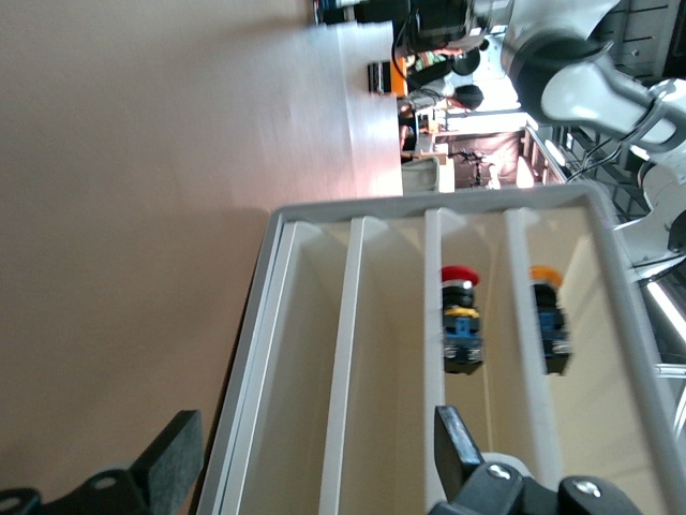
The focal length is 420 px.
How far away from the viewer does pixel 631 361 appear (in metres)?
0.266

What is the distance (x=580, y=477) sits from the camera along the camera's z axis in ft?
0.333

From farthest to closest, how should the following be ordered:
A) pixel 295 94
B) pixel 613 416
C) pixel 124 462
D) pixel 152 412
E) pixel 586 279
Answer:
pixel 295 94
pixel 586 279
pixel 613 416
pixel 152 412
pixel 124 462

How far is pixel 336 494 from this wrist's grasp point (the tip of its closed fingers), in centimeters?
12.4

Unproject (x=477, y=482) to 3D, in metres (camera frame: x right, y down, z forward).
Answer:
(0.033, 0.055, 0.102)

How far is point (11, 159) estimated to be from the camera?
16.0 cm

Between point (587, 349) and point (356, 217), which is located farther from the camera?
point (356, 217)

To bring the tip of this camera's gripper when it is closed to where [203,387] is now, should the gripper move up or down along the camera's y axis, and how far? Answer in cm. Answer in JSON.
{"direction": "down", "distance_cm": 2.4}

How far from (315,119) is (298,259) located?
0.778ft

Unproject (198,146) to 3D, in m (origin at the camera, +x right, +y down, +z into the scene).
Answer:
(-0.101, -0.079, 0.283)

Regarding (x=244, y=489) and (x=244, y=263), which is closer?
(x=244, y=489)

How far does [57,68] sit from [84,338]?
4.74 inches

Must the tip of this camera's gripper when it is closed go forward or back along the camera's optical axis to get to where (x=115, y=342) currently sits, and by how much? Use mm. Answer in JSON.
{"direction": "forward", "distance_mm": 45}

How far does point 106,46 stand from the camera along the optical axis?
0.206 meters

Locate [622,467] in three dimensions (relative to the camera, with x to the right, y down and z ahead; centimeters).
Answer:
(16.9, 12.6, 25.2)

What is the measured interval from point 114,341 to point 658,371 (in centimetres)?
31.7

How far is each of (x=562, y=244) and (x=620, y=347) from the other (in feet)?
0.372

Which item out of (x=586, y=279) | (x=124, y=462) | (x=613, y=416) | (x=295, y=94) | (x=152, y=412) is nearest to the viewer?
(x=124, y=462)

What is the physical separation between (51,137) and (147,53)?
0.088m

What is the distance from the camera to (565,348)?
287 mm

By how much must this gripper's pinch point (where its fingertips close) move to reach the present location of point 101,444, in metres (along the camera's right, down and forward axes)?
(-0.108, 0.026, 0.034)

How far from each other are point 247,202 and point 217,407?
16.4 centimetres

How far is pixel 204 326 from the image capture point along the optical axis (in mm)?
286

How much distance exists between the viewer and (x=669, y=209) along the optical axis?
25.22 inches

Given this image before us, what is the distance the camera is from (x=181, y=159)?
0.868 feet

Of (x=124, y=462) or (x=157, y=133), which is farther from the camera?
(x=157, y=133)

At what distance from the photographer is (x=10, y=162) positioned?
0.160 metres
